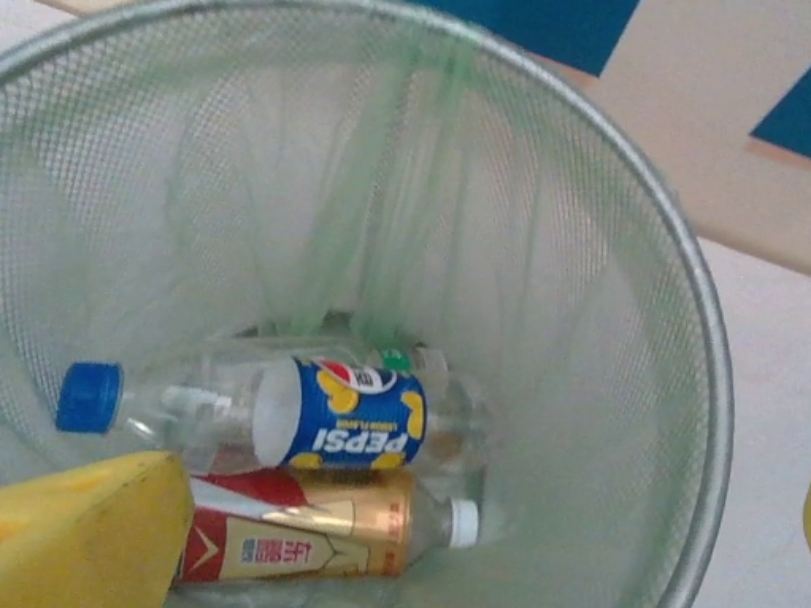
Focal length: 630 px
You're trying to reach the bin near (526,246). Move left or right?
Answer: right
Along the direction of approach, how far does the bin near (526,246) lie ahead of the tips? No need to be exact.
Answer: 0.20m
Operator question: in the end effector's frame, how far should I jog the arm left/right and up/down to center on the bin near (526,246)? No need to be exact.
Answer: right 0.01m and down 0.06m
